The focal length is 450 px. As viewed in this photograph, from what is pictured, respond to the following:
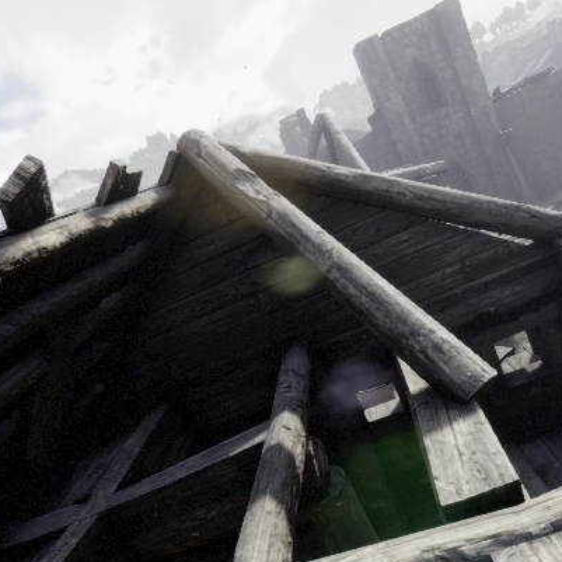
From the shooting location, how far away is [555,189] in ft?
86.4

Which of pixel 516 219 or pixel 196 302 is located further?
pixel 196 302

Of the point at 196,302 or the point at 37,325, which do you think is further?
the point at 196,302

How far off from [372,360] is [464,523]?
14.7 feet

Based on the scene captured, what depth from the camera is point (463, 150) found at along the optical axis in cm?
2647

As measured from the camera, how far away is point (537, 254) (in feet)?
19.9

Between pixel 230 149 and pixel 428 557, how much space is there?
526 cm

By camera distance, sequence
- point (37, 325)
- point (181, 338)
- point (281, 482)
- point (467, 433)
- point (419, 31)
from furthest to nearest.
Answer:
point (419, 31) > point (181, 338) > point (37, 325) > point (281, 482) > point (467, 433)

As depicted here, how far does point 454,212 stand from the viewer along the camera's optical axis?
236 inches

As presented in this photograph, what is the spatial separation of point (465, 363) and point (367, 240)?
3.13 m

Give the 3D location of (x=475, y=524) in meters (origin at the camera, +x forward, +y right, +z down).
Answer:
(2.31, 1.09, 1.36)

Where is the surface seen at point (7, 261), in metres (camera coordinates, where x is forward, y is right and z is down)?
(3.09, -1.75, -0.11)

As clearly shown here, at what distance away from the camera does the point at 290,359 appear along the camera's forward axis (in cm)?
609

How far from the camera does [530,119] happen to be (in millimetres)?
26187

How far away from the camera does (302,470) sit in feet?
13.1

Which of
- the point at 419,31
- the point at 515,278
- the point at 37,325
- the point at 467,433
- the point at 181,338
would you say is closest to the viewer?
the point at 467,433

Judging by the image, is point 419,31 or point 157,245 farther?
point 419,31

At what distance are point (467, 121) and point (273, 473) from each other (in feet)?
89.7

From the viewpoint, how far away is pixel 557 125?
26.2 m

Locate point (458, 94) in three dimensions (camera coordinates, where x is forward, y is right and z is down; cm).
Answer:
(2603, 1028, -1062)

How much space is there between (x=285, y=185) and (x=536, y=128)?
26.2 m

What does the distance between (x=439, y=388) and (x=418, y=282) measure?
2.97 meters

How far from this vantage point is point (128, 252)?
5.69 m
